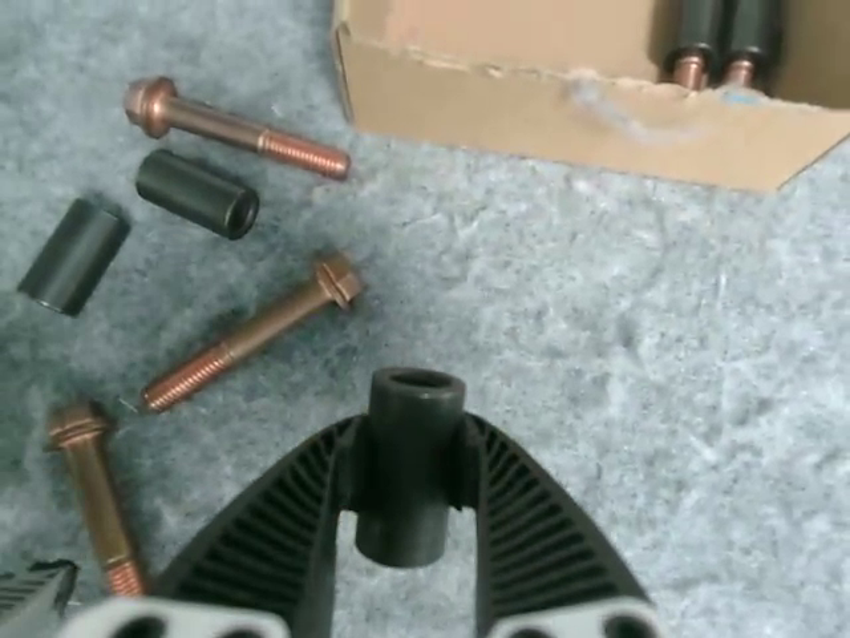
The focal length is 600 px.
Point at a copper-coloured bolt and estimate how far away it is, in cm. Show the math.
Location: (335, 285)
Edge pixels: (160, 411), (352, 269)
Size in pixels = sqrt((352 - 160)^2 + (411 - 269)^2) = 239 px
Physical size ≈ 7.3 cm
Distance = focal length * physical size / size in pixels = 600 * 7.3 / 239 = 18.3 cm
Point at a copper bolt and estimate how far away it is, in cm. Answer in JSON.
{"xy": [154, 106], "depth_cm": 19.8}
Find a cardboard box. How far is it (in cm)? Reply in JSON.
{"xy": [535, 79], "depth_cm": 16.9}
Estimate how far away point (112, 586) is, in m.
0.171
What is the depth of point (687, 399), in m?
0.196
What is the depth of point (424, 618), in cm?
17.7
